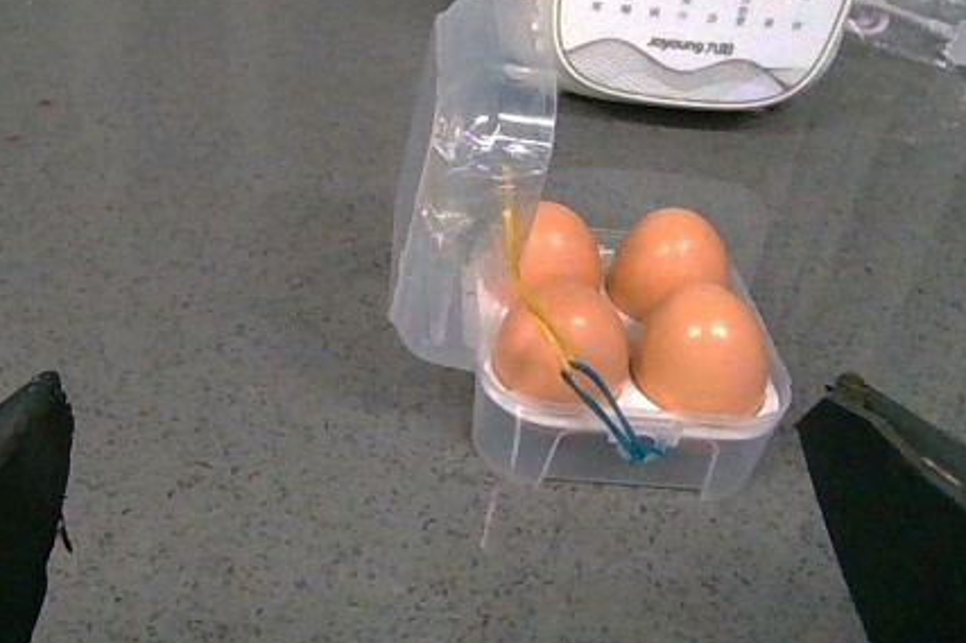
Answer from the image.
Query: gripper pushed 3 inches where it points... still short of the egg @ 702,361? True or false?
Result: True
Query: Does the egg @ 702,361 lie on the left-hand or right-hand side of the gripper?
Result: Right
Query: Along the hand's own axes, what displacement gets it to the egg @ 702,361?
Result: Right: 3.8 inches / down: 4.2 inches / forward: 5.4 inches
